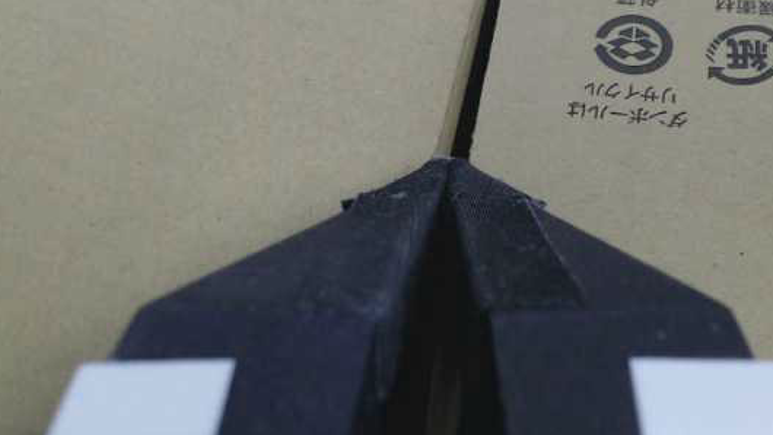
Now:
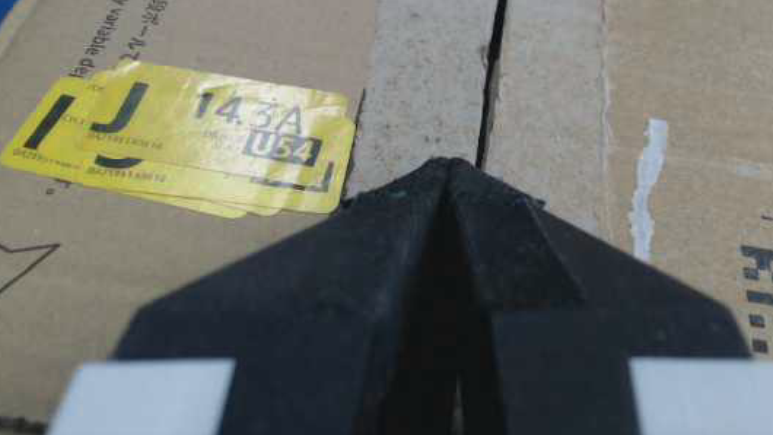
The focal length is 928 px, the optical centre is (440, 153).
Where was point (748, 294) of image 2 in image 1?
out of view
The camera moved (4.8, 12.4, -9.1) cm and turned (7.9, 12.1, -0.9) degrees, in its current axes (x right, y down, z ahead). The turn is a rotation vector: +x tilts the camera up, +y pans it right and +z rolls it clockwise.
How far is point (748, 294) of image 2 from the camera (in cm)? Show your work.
Match in image 1: out of view, so can't triangulate
Depth by eye ≈ 18.5 cm
